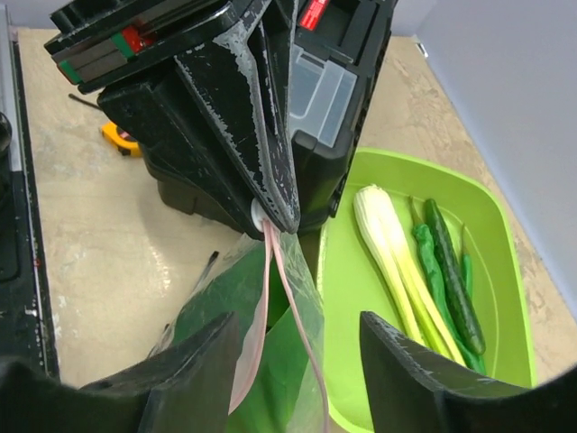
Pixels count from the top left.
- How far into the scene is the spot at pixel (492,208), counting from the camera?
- 55.6 cm
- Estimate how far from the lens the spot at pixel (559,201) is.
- 62.1 cm
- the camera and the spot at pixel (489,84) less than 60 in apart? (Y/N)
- Y
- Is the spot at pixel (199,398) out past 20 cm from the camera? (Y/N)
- N
